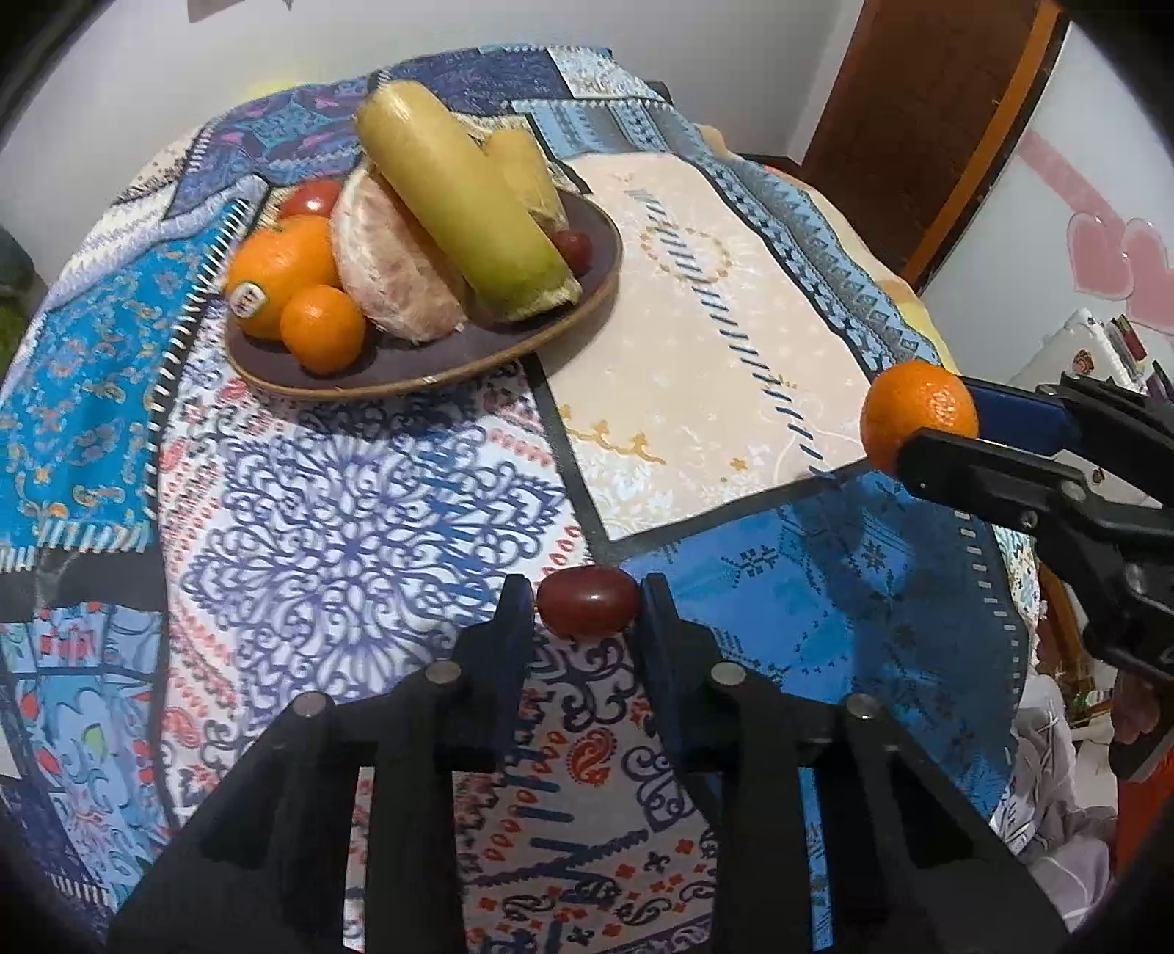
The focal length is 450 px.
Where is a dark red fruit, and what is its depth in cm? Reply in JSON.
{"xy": [588, 600], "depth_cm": 11.4}
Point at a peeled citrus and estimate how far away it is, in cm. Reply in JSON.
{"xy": [397, 257], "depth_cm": 13.8}
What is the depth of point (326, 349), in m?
0.131
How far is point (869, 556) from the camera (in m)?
0.152
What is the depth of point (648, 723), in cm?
11.3
